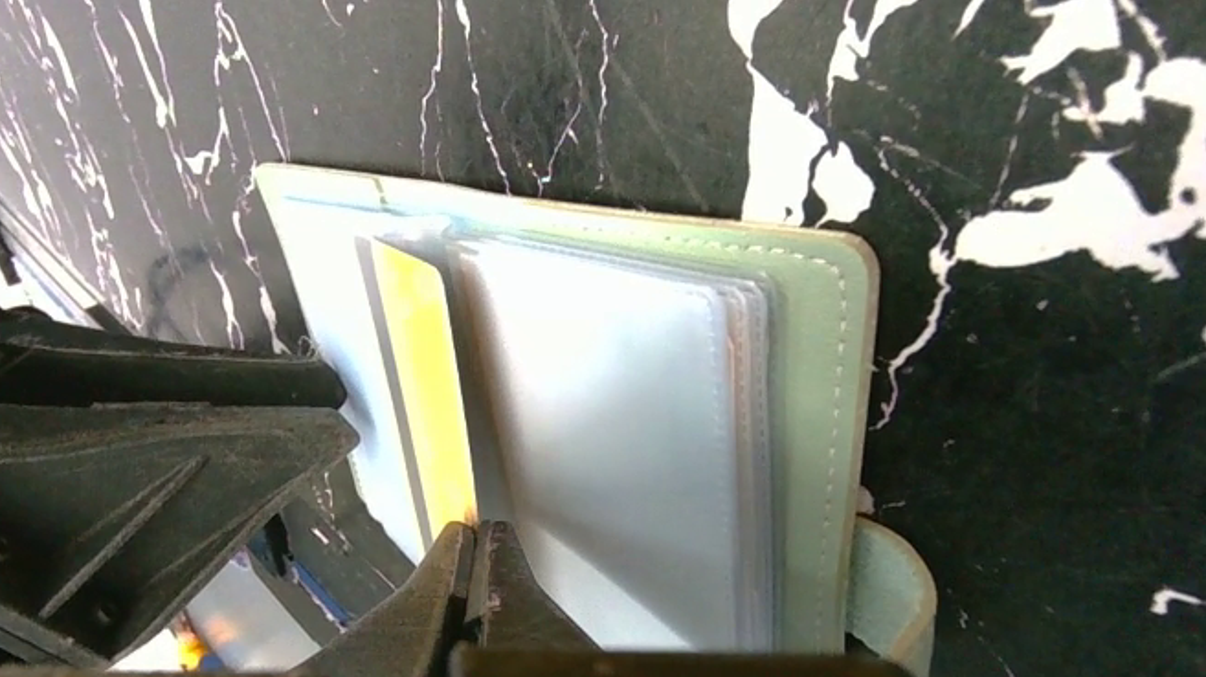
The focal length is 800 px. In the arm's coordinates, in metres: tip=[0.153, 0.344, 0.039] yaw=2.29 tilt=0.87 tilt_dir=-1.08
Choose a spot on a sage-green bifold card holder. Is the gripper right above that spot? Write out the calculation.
Sage-green bifold card holder: pixel (663, 334)
Where the gripper would land: (548, 493)
Offset right in the picture ~ 0.023 m
Offset up in the picture ~ 0.049 m
Picture right, in the arm's axes = (cos(yaw), sin(yaw)) = (cos(2.29), sin(2.29)) = (-0.659, 0.752)
Picture up, in the arm's axes = (-sin(yaw), cos(yaw)) = (-0.752, -0.659)
Move = offset right * picture right + offset up * picture up = 0.023 * (-0.659, 0.752) + 0.049 * (-0.752, -0.659) = (-0.052, -0.015) m
Target = tip + move = (0.153, 0.344) + (-0.052, -0.015) = (0.101, 0.329) m
Distance to move = sqrt((-0.052)**2 + (-0.015)**2) = 0.054 m
Lined up (within 0.02 m)? 0.054 >= 0.02, so no
